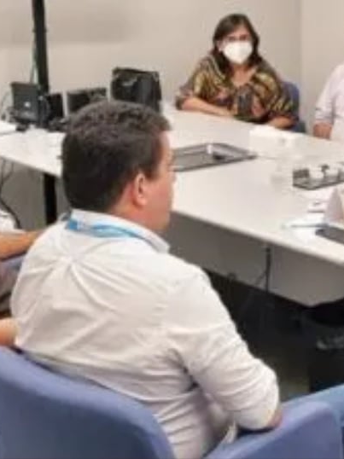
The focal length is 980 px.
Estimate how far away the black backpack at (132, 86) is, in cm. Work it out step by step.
Endpoints: (110, 89), (161, 89)
True size ~ 23.0 cm
Apparent size = 161 - 110 = 51 px
Depth = focal length * true size / apparent size = 980 * 23.0 / 51 = 442.0 cm
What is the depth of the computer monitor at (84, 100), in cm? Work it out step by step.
Endpoints: (66, 102), (107, 95)
True size ~ 17.8 cm
Apparent size = sqrt((107 - 66)**2 + (102 - 95)**2) = 42 px
Depth = focal length * true size / apparent size = 980 * 17.8 / 42 = 415.3 cm
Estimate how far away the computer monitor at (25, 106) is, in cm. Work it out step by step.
Endpoints: (26, 82), (26, 125)
True size ~ 18.7 cm
Apparent size = 125 - 82 = 43 px
Depth = focal length * true size / apparent size = 980 * 18.7 / 43 = 426.2 cm
